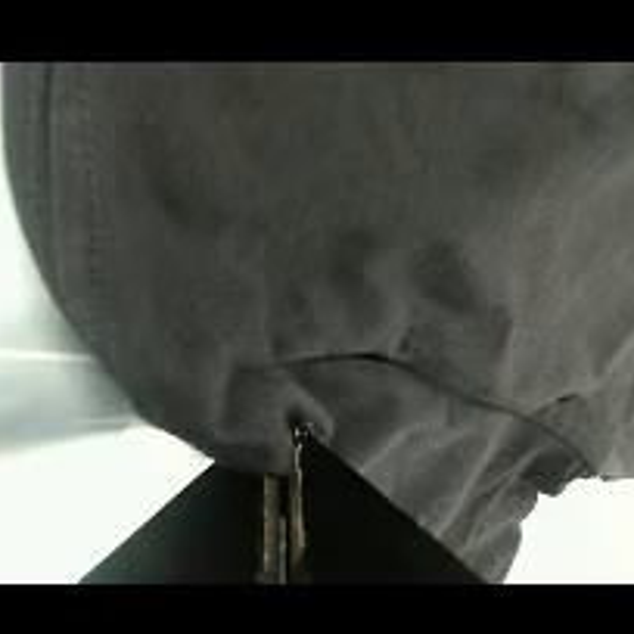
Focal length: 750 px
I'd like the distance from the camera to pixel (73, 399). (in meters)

About 0.127 m.

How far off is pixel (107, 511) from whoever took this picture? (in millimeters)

About 147 mm.

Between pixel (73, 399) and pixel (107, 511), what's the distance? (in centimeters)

About 3.2 cm.

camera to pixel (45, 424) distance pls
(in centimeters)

About 12.6 cm.

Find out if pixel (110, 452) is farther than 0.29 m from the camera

Nope.

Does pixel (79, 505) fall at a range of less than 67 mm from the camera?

Nope.

